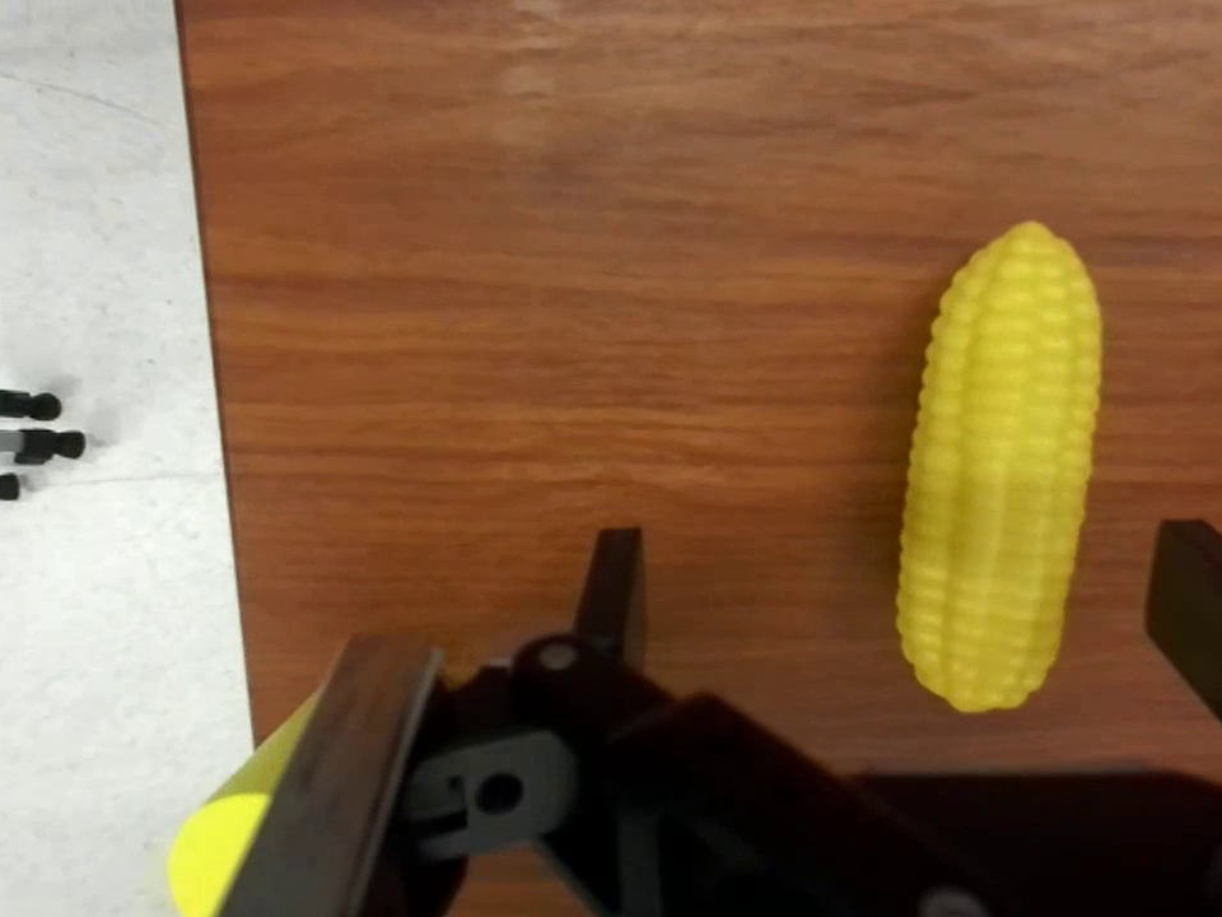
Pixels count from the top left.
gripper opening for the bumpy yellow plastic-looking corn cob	3 cm
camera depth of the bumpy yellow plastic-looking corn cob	16 cm
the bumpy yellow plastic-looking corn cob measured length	9 cm
